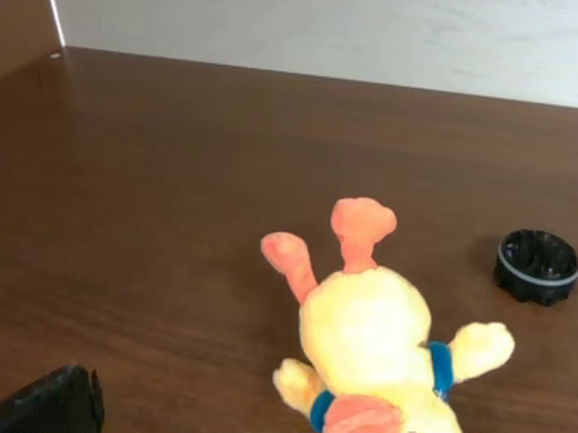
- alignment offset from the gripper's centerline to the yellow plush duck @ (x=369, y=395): right 0.5 centimetres, then down 10.2 centimetres
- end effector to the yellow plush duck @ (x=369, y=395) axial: 9.7 centimetres
